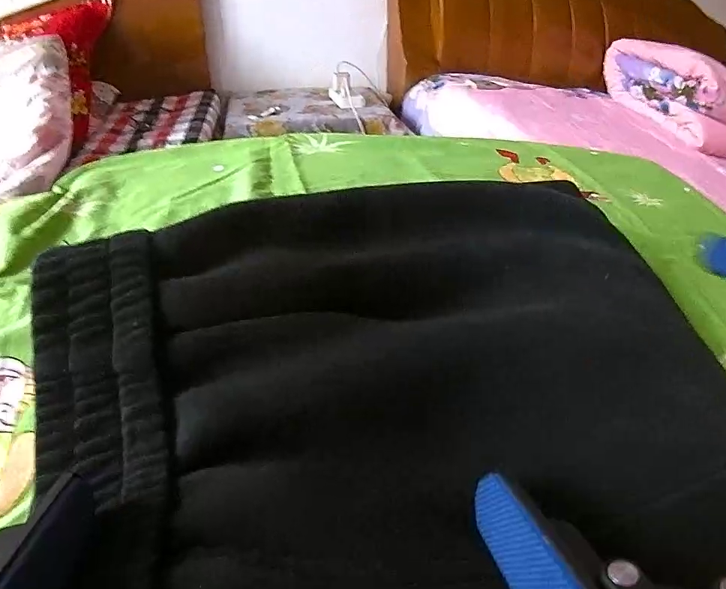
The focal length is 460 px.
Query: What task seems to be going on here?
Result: Handling or folding clothing
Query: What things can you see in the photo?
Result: Black garment, green sheet, pillows, pink bedding, headboards, power strip, gripper
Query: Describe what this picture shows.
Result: A dark garment with a gathered elastic band lies on a green cartoon-print sheet, with gripper tips in front and pillows, bedding and wooden headboards behind.
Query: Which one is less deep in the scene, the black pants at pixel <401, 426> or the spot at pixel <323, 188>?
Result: the black pants at pixel <401, 426>
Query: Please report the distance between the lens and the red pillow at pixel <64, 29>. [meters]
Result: 0.969 m
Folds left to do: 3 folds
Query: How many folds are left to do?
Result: There are 3 folds left to do.
